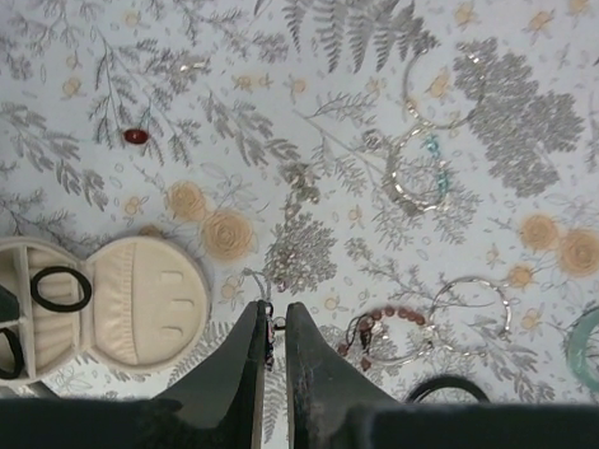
Question: Estimate the camera's range to point (385, 285). In centimetres, please. Tell me briefly.
Answer: Approximately 40 cm.

Question: I need to know if point (365, 200) is closer than 18 cm to the camera.
Answer: No.

Question: How far are point (363, 388) and point (497, 88) from each other, in centimetres? Tell me briefly.
Answer: Best guess: 38 cm.

Question: From the camera, how far is point (363, 388), in centimetres? Tell me briefly.
Answer: Roughly 8 cm from the viewpoint.

Question: If I'm looking through this camera, how far away is point (282, 4), in centimetres? Tell me briefly.
Answer: The depth is 39 cm.

Question: need distance point (209, 112) to point (365, 200)
In centimetres, please. Tell me briefly.
Answer: That's roughly 14 cm.

